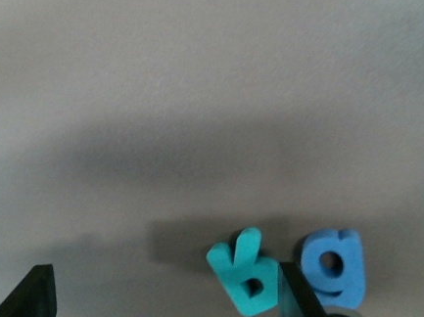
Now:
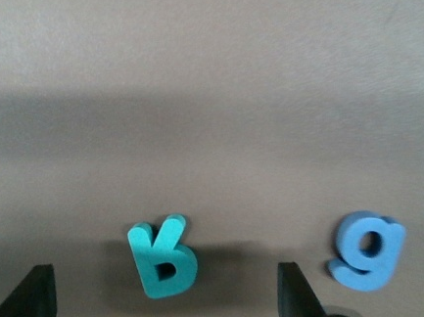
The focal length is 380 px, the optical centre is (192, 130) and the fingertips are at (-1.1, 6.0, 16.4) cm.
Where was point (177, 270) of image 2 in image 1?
[264, 284]
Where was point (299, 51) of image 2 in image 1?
[326, 29]
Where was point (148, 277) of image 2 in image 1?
[238, 296]
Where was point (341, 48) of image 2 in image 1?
[370, 11]
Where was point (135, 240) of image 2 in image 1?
[214, 260]
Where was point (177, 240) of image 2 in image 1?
[256, 253]
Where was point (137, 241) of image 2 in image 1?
[216, 261]
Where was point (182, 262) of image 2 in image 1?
[267, 275]
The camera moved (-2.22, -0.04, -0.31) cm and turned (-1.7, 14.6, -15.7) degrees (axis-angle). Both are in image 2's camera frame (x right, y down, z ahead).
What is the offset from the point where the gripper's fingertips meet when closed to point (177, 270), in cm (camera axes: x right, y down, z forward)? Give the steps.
Same point in image 1: (264, 284)
Lens distortion: small
Corrected for the turn = (264, 284) rotated by (1.7, -14.6, 15.7) degrees = (125, 271)
Parallax in x = 125 - 177 = -52 px
Pixels from centre = 125 - 192 = -67 px
Depth = (focal length * move right - pixels from centre * move ahead) / parallax = (380 * (-2.22) - (-67) * (-0.31)) / (-52) = (-843.6 - 20.77) / (-52) = -864.37 / (-52) = 16.6 cm
Right of the camera = (x - centre x) * depth / focal length = (177 - 192) * 16.6 / 380 = -0.7 cm
Down from the camera = (y - centre y) * depth / focal length = (270 - 130) * 16.6 / 380 = 6.1 cm
From the fingertips = (right, down, depth) - fingertips = (-0.7, 6.1, 16.6) - (-1.1, 6.0, 16.4) = (0.4, 0.1, 0.2) cm
Is that point where the fingertips would close? yes
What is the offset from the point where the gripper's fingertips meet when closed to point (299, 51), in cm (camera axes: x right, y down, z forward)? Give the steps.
Same point in image 1: (326, 29)
Lens distortion: small
Corrected for the turn = (326, 29) rotated by (1.7, -14.6, 15.7) degrees = (248, 49)
Parallax in x = 248 - 299 = -51 px
Pixels from centre = 248 - 192 = 56 px
Depth = (focal length * move right - pixels from centre * move ahead) / parallax = (380 * (-2.22) - 56 * (-0.31)) / (-51) = (-843.6 - (-17.36)) / (-51) = -826.24 / (-51) = 16.2 cm
Right of the camera = (x - centre x) * depth / focal length = (299 - 192) * 16.2 / 380 = 4.6 cm
Down from the camera = (y - centre y) * depth / focal length = (51 - 130) * 16.2 / 380 = -3.4 cm
From the fingertips = (right, down, depth) - fingertips = (4.6, -3.4, 16.2) - (-1.1, 6.0, 16.4) = (5.7, -9.4, -0.2) cm
Is that point where the fingertips would close? no
